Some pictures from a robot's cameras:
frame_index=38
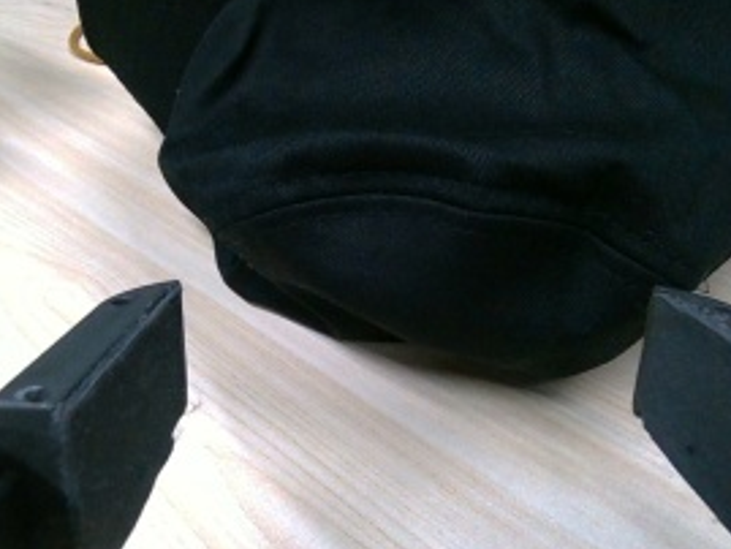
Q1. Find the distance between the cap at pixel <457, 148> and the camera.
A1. 138mm

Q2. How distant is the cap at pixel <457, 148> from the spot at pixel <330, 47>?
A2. 40mm

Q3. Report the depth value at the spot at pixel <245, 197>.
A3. 156mm

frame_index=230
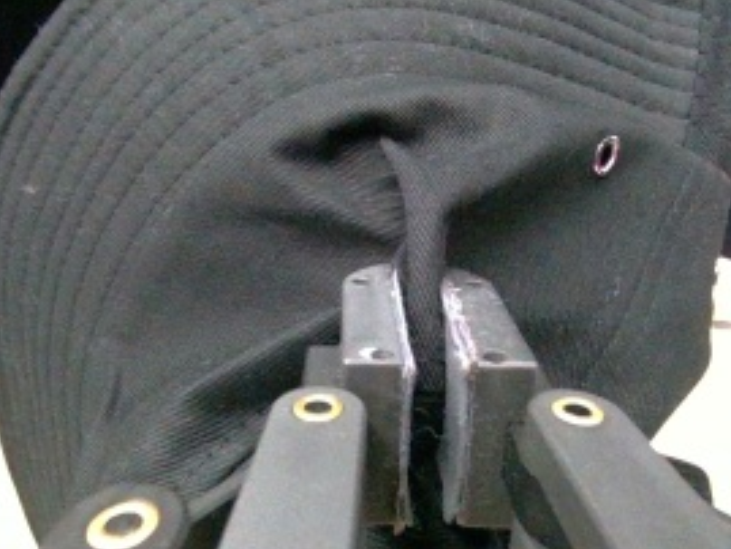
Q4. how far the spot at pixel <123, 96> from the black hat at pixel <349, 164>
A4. 54mm

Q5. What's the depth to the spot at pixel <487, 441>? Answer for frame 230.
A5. 78mm

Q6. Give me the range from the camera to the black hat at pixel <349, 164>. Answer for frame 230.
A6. 105mm

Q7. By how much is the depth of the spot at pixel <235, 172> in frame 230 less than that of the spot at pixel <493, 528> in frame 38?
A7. 41mm

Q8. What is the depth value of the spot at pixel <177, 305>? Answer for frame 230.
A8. 113mm

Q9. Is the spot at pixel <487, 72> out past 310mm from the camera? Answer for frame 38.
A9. No

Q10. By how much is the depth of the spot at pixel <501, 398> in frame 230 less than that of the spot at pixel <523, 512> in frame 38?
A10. 71mm

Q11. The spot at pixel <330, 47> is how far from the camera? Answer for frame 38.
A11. 143mm

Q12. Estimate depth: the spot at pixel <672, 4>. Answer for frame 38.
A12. 138mm

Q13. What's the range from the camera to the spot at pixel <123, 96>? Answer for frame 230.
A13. 123mm

